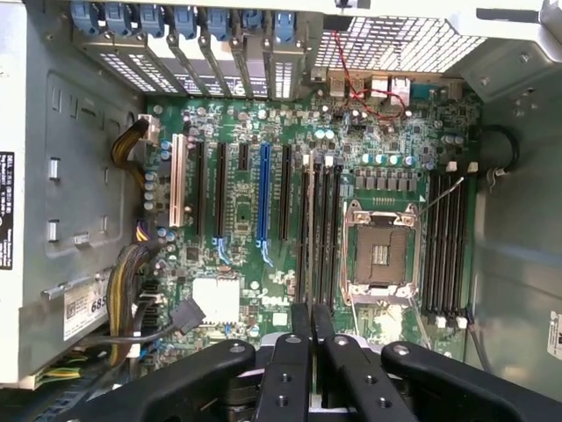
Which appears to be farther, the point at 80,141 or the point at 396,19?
the point at 80,141

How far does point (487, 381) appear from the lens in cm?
8.4

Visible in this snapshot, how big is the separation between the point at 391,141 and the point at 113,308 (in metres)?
0.28

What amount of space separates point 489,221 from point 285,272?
197 millimetres

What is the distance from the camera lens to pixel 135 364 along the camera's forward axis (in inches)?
11.83

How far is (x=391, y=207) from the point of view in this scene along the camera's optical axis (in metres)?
0.34

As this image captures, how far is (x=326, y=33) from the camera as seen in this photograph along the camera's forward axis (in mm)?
229

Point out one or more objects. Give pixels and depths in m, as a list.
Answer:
- processor socket (380, 255): 0.336 m

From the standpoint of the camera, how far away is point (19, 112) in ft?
0.60

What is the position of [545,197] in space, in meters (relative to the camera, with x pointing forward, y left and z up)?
(0.255, -0.198, 0.013)

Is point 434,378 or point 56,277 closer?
point 434,378

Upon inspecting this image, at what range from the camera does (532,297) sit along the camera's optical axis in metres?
0.27

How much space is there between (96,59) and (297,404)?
26.1cm

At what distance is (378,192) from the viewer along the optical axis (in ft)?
1.09

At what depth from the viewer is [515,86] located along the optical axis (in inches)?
9.71

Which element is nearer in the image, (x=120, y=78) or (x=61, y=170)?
(x=61, y=170)

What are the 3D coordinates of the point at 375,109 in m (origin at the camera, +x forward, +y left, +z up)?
(0.330, -0.091, 0.101)
